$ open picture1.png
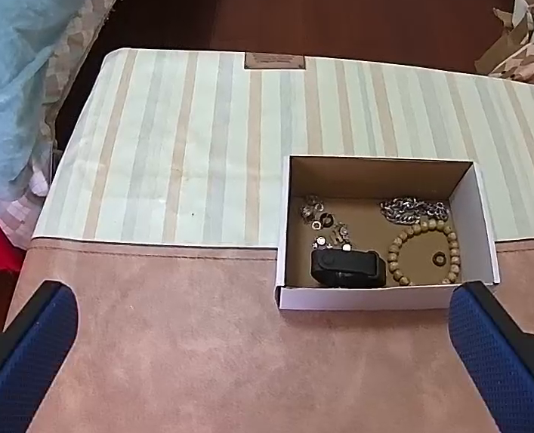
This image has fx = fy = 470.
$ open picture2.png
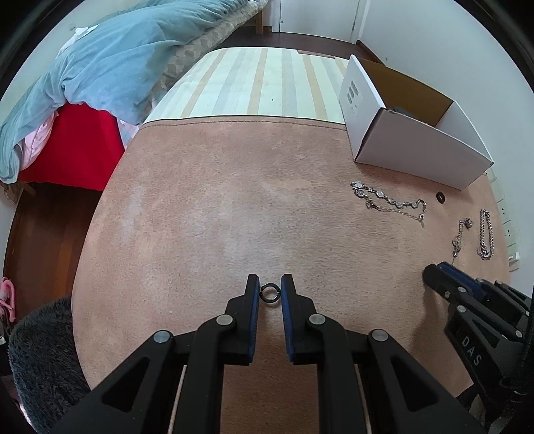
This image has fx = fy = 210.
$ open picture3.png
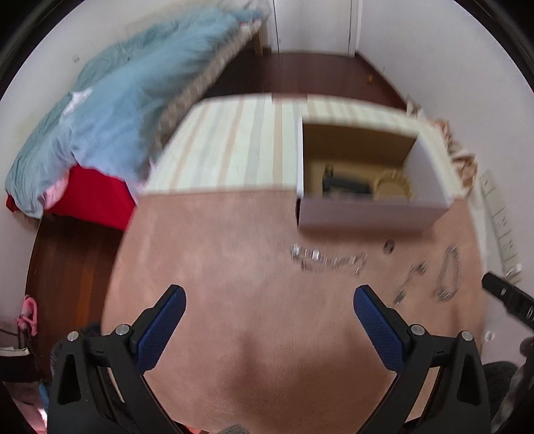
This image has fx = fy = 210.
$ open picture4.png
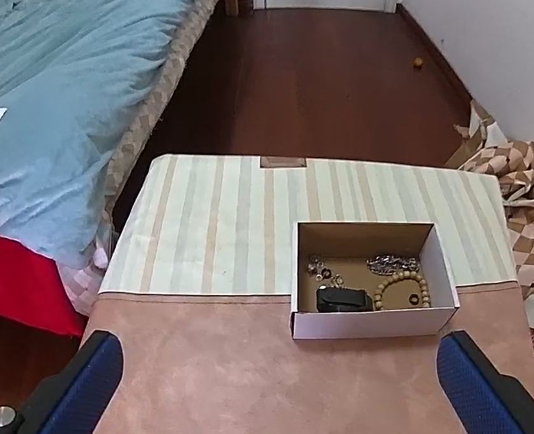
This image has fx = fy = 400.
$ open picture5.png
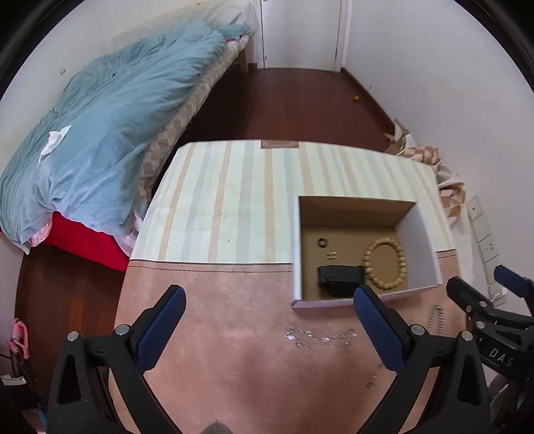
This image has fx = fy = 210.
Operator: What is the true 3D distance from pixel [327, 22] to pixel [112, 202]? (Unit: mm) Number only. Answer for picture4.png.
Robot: 1988
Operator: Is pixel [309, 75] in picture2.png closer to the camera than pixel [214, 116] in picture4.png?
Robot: Yes
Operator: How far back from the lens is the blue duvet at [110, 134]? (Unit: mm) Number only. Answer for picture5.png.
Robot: 261
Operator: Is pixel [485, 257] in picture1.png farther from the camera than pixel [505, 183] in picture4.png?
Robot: No
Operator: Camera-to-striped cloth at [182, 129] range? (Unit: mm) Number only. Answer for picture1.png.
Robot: 502
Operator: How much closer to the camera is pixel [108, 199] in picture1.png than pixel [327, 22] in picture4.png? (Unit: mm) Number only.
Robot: 1693
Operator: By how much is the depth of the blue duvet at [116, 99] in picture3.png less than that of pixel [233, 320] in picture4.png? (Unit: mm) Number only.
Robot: 203
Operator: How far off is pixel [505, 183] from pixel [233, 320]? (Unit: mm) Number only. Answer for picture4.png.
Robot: 794
